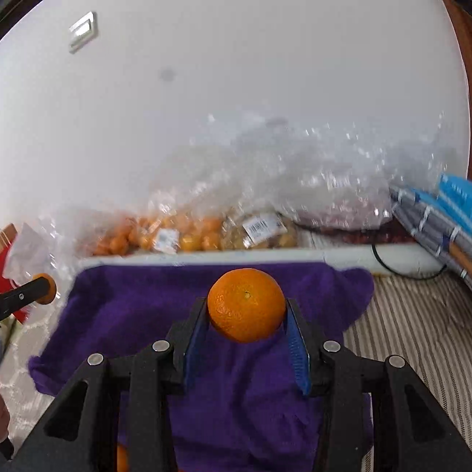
To pick up the round orange at column 246, row 304, how wide is it across? Answer in a sentence.
Answer: My estimate is 3.9 centimeters.
hey which is further back, the purple towel at column 244, row 415 or the round orange at column 246, row 304
Tell me briefly.
Answer: Probably the purple towel.
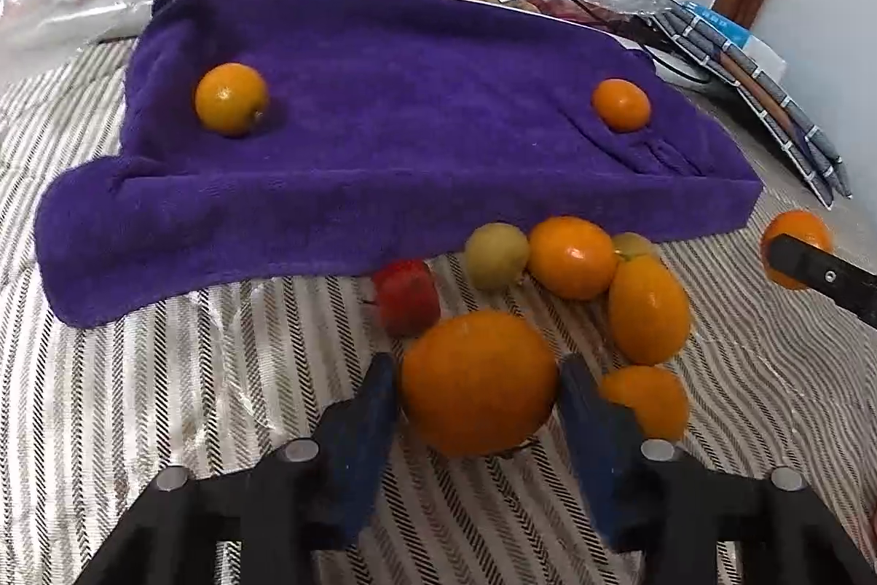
To pick up the yellow-green fruit at column 499, row 247, how wide is it across? Answer in a sentence.
Answer: My estimate is 2.3 centimeters.
hey which is further back, the yellow-green fruit at column 499, row 247 or the striped cloth at column 478, row 579
Tell me briefly.
Answer: Probably the yellow-green fruit.
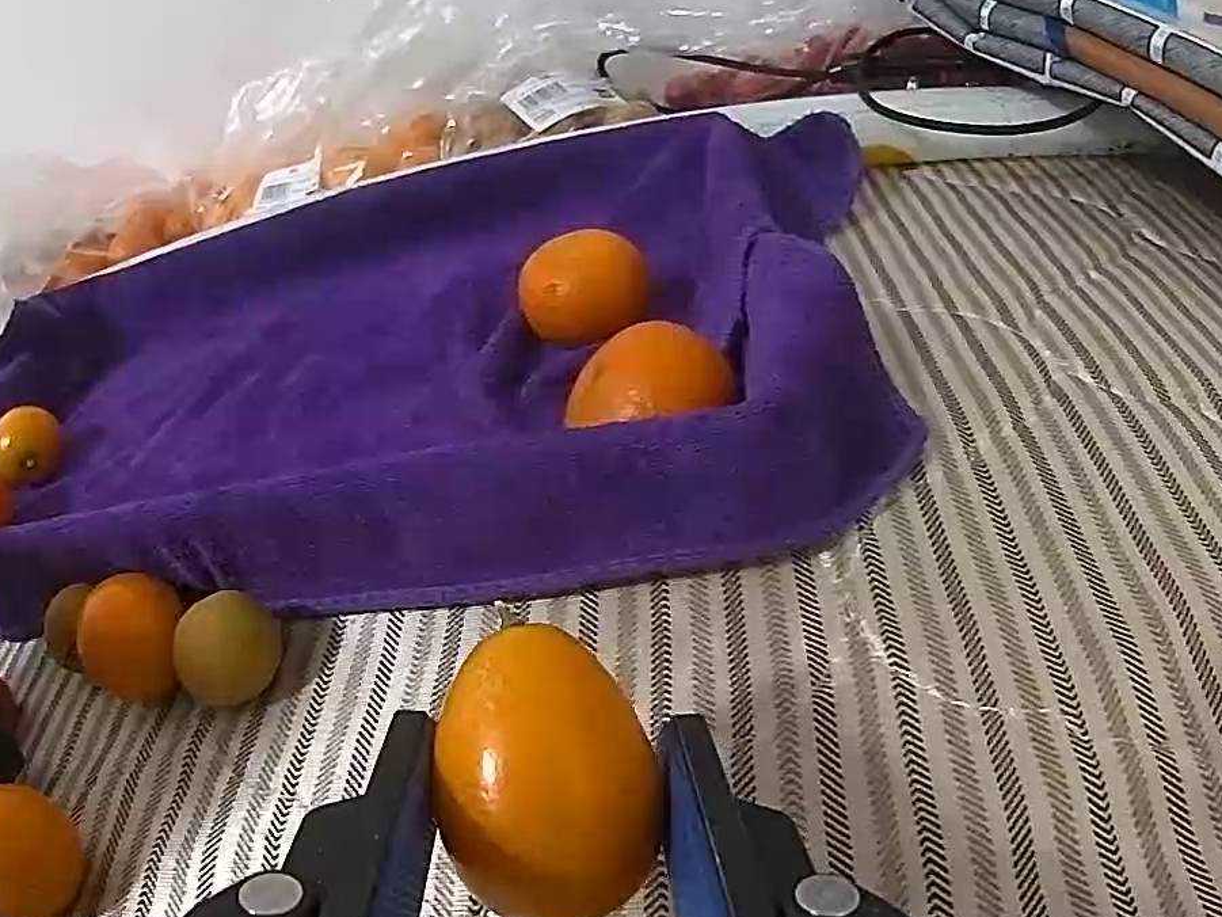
To pick up the oval orange fruit at column 587, row 285, how wide is it across? Answer in a sentence.
Answer: My estimate is 4.0 centimeters.
hey which is further back, the towel at column 309, row 407 or the oval orange fruit at column 587, row 285
Tell me briefly.
Answer: Probably the towel.
